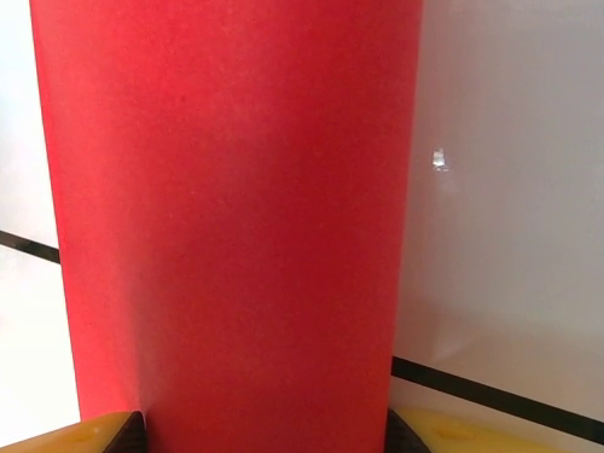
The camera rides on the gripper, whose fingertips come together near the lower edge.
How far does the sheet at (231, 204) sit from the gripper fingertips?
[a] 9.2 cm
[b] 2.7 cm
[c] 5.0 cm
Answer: c
